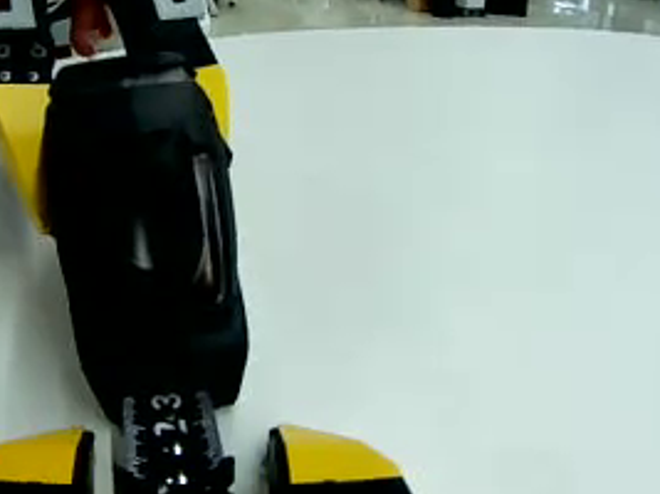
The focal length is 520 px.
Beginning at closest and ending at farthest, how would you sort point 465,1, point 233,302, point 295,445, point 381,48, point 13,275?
point 295,445
point 233,302
point 13,275
point 381,48
point 465,1

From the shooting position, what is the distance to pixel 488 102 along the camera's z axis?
363 mm

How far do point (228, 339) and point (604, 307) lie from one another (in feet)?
0.489

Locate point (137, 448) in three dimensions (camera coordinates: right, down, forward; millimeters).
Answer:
(-42, 48, 109)

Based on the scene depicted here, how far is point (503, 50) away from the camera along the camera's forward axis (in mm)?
499

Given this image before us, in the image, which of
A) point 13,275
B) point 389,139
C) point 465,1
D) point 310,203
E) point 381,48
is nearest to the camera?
point 13,275

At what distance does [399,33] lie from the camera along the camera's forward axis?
522 mm

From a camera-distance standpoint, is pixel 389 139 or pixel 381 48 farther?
pixel 381 48

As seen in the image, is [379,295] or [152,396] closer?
[152,396]

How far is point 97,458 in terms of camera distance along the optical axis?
12.1 centimetres

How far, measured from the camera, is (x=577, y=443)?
138 millimetres

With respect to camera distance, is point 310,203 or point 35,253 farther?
point 310,203

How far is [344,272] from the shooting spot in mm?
196

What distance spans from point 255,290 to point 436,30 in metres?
0.473

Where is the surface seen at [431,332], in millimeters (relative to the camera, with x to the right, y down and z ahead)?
(35, 29, 174)

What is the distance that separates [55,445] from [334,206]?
166 mm

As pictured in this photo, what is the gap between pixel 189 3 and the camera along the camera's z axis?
181 mm

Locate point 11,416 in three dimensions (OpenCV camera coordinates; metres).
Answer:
(-0.088, 0.052, 0.125)

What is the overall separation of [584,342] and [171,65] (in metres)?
0.165

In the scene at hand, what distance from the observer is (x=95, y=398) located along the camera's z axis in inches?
5.37

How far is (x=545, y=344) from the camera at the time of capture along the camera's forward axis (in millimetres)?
171

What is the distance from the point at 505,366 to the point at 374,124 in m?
0.191

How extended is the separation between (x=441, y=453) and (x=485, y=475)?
0.015 m
